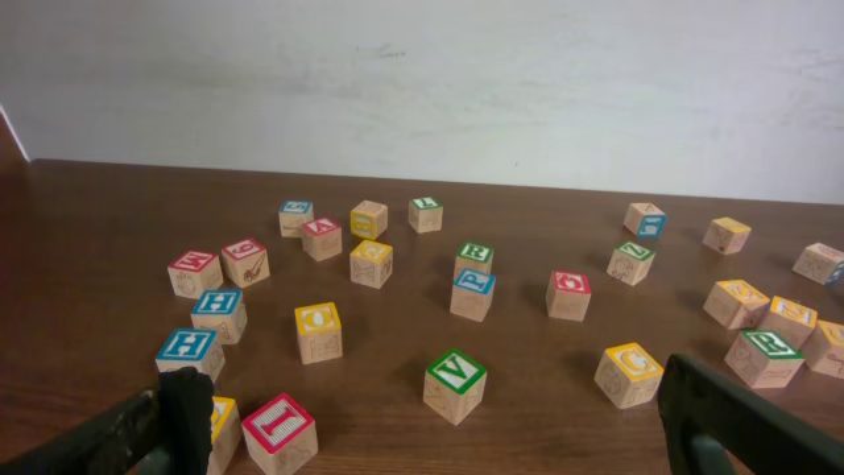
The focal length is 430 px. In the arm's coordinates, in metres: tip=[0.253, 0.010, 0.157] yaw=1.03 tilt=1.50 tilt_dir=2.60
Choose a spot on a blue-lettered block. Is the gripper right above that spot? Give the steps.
Blue-lettered block: pixel (191, 348)
Where the gripper would land: below the picture
Offset right in the picture ≈ -0.148 m
Offset up in the picture ≈ 0.147 m
Picture right, in the arm's axes = (cos(yaw), sin(yaw)) = (cos(1.03), sin(1.03)) = (0.515, 0.857)
Picture up, in the arm's axes = (-sin(yaw), cos(yaw)) = (-0.857, 0.515)
Move = offset right × picture right + offset up × picture up = -0.148 × (0.515, 0.857) + 0.147 × (-0.857, 0.515) = (-0.202, -0.051) m
Goal = tip + move = (0.253, 0.010) + (-0.202, -0.051) = (0.051, -0.041) m
Length of the move = √((-0.202)² + (-0.051)²) = 0.208 m
Lined up (within 0.02 m)? 0.208 ≥ 0.02, so no
